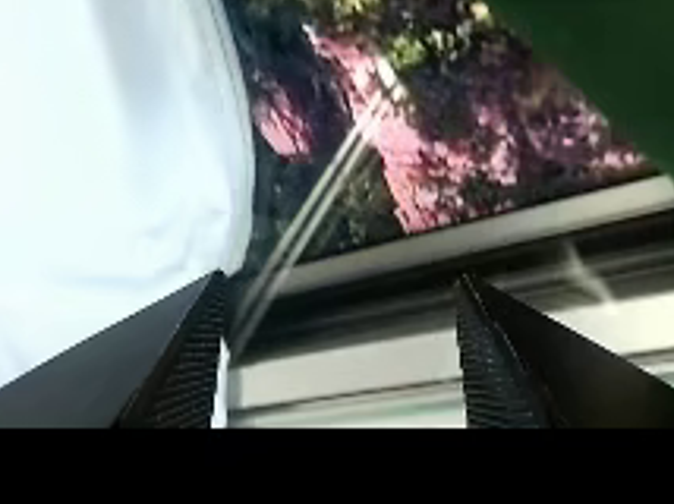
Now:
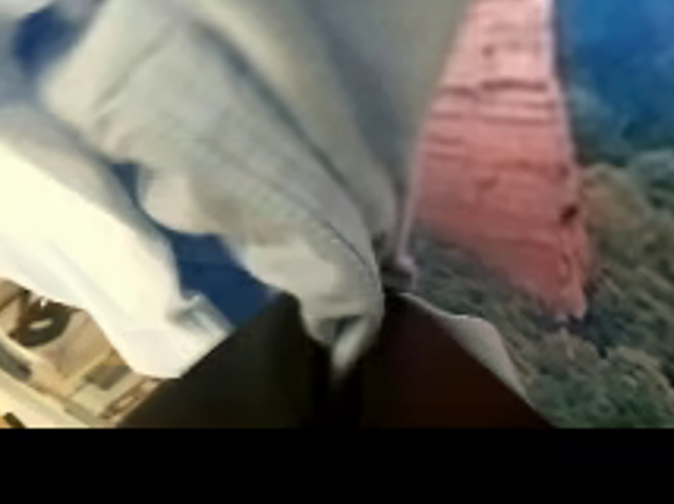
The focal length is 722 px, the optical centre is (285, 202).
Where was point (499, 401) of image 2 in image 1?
on the gripper
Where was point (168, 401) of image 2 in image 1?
on the gripper
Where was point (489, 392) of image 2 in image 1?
on the gripper
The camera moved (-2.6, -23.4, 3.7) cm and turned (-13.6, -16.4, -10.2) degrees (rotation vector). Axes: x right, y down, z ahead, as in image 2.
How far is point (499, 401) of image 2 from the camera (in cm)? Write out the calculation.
Same point in image 1: it moves with the camera, so can't triangulate
Depth by eye ≈ 10.8 cm
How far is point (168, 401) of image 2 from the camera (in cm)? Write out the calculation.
Same point in image 1: it moves with the camera, so can't triangulate
Depth by eye ≈ 11.1 cm
